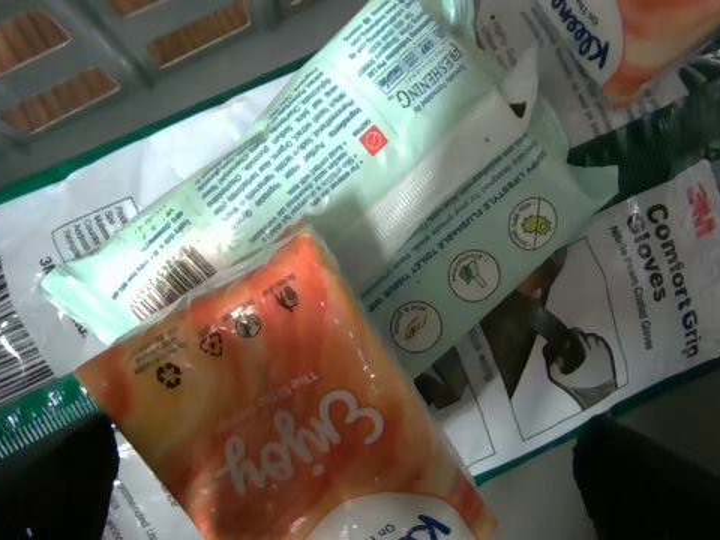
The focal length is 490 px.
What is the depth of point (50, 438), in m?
0.08
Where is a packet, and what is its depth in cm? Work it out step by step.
Position in the image: (254, 392)
Opposite edges: (187, 511), (401, 375)
Apparent span = sqrt((401 - 187)^2 + (511 - 375)^2) = 254 px
True span ≈ 4.5 cm
Depth = focal length * true span / apparent span = 490 * 4.5 / 254 = 8.7 cm
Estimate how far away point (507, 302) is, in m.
0.14
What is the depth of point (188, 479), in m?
0.09
